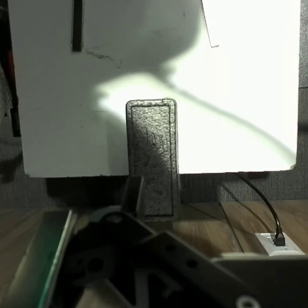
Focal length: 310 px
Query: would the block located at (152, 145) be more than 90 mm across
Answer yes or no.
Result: no
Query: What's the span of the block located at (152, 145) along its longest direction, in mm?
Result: Based on the photo, the length of the block located at (152, 145) is estimated at 127 mm.
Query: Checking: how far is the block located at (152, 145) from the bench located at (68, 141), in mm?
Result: The distance of the block located at (152, 145) from the bench located at (68, 141) is about 96 mm.
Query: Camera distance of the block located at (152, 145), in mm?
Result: In this image, the depth of the block located at (152, 145) is roughly 327 mm.
